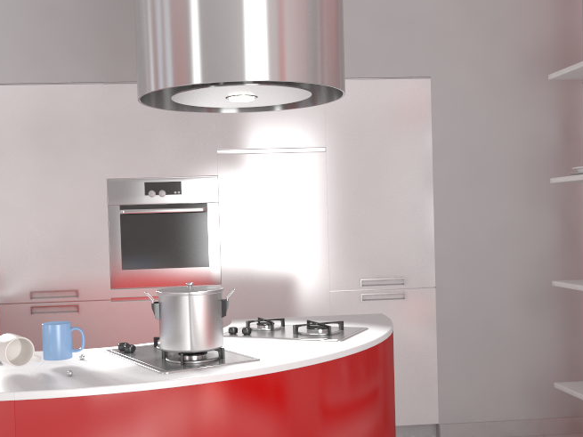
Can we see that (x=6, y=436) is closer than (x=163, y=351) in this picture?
Yes

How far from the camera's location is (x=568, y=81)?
457 centimetres

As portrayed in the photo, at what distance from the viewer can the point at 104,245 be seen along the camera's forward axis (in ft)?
13.8

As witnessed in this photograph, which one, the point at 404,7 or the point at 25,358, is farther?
the point at 404,7

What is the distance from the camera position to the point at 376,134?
4.42 metres

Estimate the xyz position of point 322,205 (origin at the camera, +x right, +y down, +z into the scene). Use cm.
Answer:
(17, -7, 438)

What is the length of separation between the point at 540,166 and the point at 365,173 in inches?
39.6

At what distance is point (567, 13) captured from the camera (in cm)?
457

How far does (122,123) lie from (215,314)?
2.32 metres

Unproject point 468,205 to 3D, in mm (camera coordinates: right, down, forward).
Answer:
(990, -73, 4485)

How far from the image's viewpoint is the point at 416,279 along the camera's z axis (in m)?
4.45

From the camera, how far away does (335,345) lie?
2.41 meters

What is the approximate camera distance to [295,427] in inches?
85.0

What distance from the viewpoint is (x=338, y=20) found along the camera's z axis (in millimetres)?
2363

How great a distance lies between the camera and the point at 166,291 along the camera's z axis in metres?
2.14

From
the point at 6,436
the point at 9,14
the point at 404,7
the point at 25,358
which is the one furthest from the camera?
the point at 404,7

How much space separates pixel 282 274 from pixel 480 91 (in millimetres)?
1508

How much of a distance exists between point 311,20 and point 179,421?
3.78ft

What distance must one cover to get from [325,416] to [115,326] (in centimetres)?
223

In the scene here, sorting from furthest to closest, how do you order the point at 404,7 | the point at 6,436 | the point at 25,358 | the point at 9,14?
the point at 404,7 → the point at 9,14 → the point at 25,358 → the point at 6,436

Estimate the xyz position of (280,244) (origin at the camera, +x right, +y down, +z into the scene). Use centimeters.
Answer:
(-6, 14, 434)

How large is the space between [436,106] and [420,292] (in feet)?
3.41

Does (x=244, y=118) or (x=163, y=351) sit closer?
(x=163, y=351)
